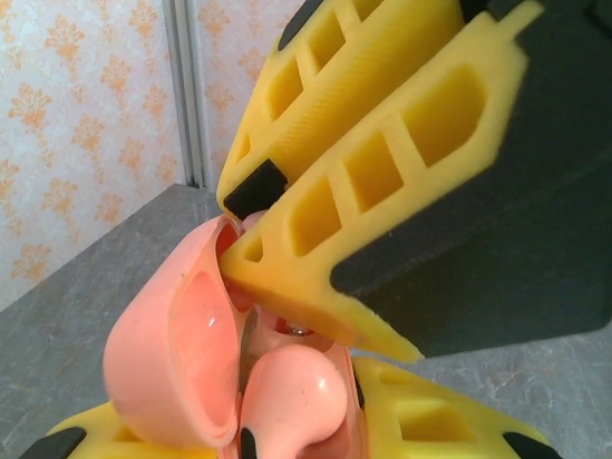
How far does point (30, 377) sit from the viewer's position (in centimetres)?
45.8

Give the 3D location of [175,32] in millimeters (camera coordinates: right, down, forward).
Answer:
(-206, -311, 673)

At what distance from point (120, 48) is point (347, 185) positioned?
65.5cm

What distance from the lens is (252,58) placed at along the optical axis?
26.72 inches

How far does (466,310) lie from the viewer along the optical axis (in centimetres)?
6.1

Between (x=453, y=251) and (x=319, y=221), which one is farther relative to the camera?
(x=319, y=221)

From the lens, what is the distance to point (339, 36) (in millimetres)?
81

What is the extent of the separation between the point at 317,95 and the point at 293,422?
5.3 cm

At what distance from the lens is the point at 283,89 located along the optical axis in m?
0.087

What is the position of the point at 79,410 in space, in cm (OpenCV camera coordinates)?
(-22.7, 18.2, 43.1)

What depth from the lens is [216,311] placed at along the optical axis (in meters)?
0.071

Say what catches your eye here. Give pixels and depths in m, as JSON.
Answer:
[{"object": "pink charging case", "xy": [158, 364], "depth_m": 0.056}]

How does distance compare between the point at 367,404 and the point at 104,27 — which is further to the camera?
the point at 104,27

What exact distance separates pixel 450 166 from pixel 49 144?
603 mm

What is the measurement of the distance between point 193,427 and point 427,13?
0.069 meters

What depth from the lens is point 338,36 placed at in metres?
0.081

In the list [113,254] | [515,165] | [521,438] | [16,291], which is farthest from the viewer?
[113,254]

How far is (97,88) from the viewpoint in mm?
585
